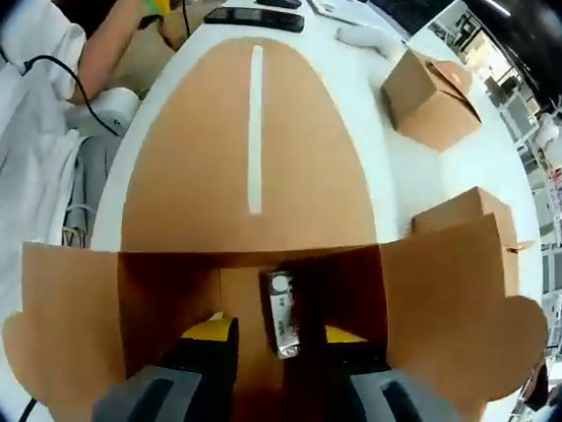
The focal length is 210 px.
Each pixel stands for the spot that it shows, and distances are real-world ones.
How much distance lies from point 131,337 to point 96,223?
0.421ft

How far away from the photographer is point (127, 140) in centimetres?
15.6

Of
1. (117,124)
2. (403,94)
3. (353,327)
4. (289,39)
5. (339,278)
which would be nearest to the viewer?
(353,327)

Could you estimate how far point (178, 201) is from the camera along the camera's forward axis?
0.06 m

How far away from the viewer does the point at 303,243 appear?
2.72 inches

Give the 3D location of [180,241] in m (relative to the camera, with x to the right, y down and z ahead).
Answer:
(-0.031, 0.009, 0.061)

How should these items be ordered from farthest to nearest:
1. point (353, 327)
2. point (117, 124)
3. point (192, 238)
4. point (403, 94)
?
point (117, 124)
point (403, 94)
point (353, 327)
point (192, 238)

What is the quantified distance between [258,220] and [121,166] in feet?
0.53

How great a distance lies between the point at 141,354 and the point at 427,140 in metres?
0.32

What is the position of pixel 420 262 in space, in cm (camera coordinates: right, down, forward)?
(4.8, 1.7, 6.1)

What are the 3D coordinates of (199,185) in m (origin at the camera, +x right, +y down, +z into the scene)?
(-0.026, -0.008, 0.064)

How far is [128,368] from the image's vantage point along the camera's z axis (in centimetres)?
4.6

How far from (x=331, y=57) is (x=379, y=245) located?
296 mm

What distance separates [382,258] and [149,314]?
97 mm

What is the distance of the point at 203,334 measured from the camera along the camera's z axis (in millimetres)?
83

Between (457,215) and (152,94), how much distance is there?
1.016ft

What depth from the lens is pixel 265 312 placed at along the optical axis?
13.3 centimetres

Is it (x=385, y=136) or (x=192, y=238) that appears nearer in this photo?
(x=192, y=238)

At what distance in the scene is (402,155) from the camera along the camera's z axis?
0.21m

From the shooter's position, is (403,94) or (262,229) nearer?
(262,229)

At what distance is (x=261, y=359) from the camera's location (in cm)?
12.3

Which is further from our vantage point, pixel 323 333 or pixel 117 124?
pixel 117 124

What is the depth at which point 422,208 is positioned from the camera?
0.623ft
